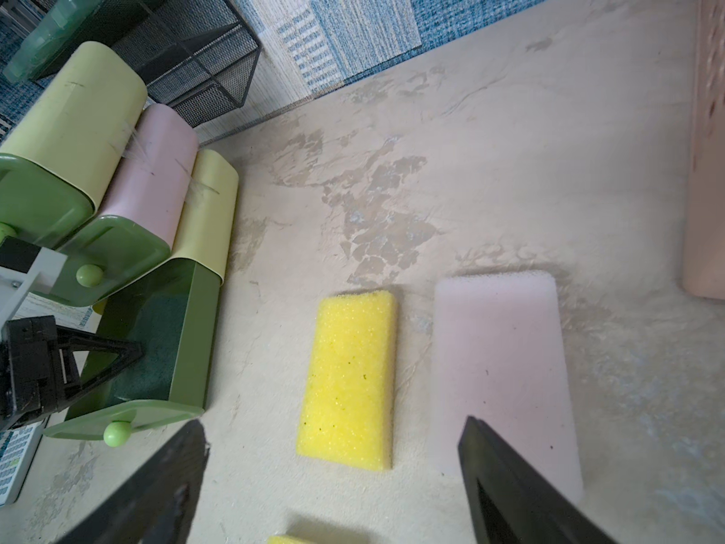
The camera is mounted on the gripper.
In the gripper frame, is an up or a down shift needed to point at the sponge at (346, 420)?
down
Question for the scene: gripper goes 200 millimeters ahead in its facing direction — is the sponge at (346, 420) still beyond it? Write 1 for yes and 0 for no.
0
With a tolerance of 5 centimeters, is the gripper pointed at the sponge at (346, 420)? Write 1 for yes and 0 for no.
0
